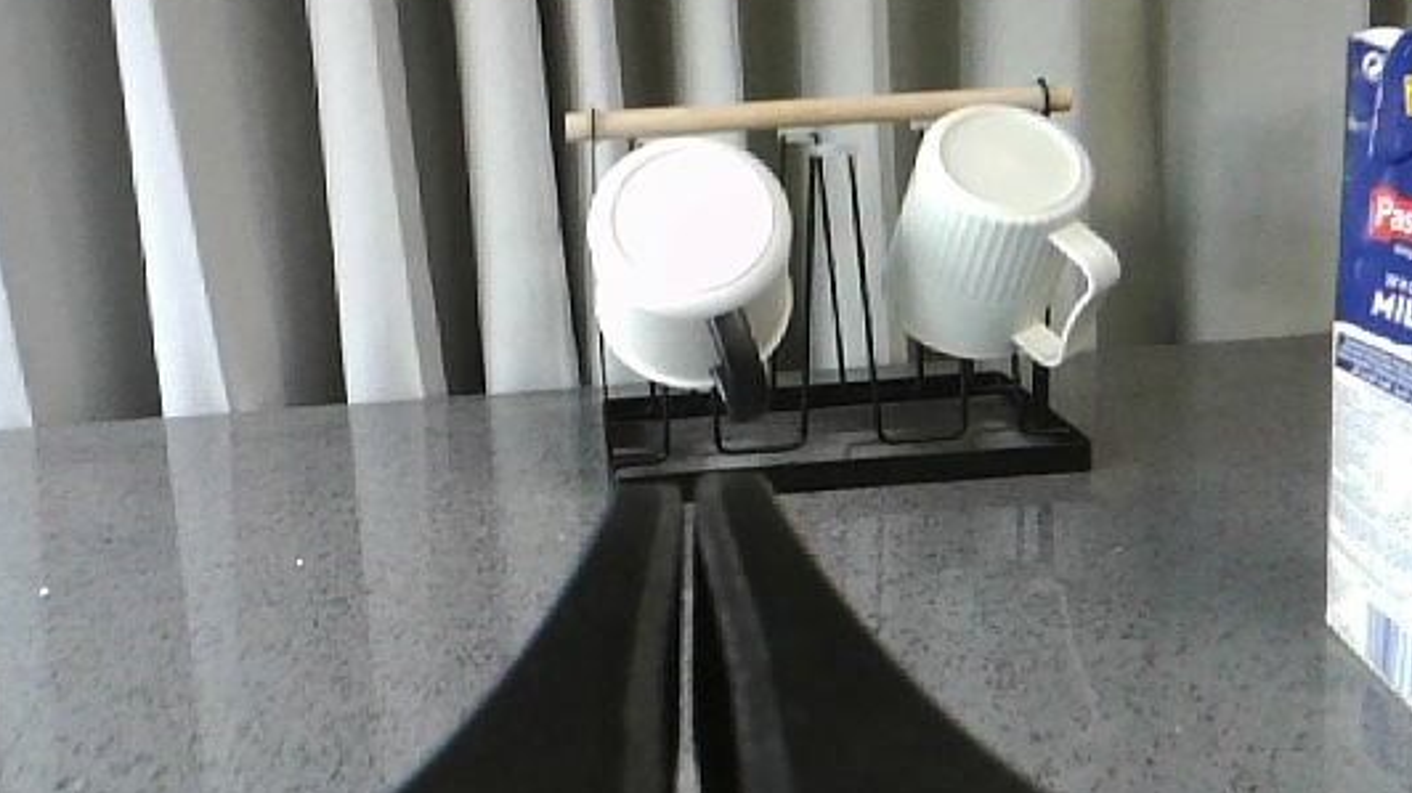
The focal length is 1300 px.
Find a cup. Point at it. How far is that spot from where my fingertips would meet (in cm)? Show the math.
Where the fingertips would meet: at (703, 618), depth ≈ 11.6 cm
Cup: at (988, 232), depth ≈ 55.9 cm
Forward = object depth − fingertip depth = 55.9 − 11.6 = 44.3 cm
Right of the fingertips ≈ 12.0 cm
Down from the fingertips ≈ -3.9 cm
Straight-line distance = √(forward² + right² + down²) = √(44.3² + 12.0² + (-3.9)²) = 46.1 cm
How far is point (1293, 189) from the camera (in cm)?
81.6
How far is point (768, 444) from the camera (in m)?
0.646
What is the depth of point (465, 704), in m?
0.428
